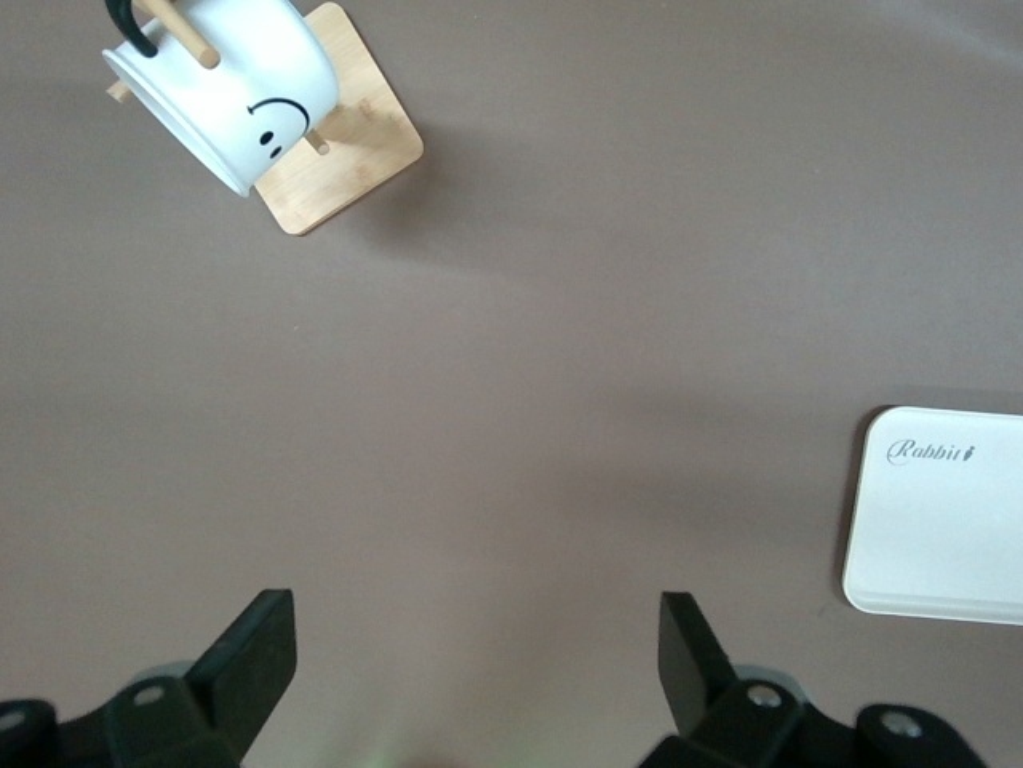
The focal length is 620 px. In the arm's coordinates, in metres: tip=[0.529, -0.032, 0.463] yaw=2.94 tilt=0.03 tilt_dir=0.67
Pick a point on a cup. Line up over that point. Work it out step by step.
Cup: pixel (240, 112)
Going straight down, the gripper lands at: (516, 400)
Gap right in the image ≈ -0.134 m
Gap up in the image ≈ 0.193 m
Image right, in the arm's axes = (cos(yaw), sin(yaw)) = (cos(2.94), sin(2.94)) = (-0.980, 0.200)
Image up, in the arm's axes = (-sin(yaw), cos(yaw)) = (-0.200, -0.980)
Move = gap right · image right + gap up · image up = -0.134 · (-0.980, 0.200) + 0.193 · (-0.200, -0.980) = (0.093, -0.216) m
Goal = tip + move = (0.529, -0.032) + (0.093, -0.216) = (0.622, -0.248) m
Distance to move = √(0.093² + (-0.216)²) = 0.235 m
Lined up before the move (within 0.02 m)? 0.235 ≥ 0.02, so no
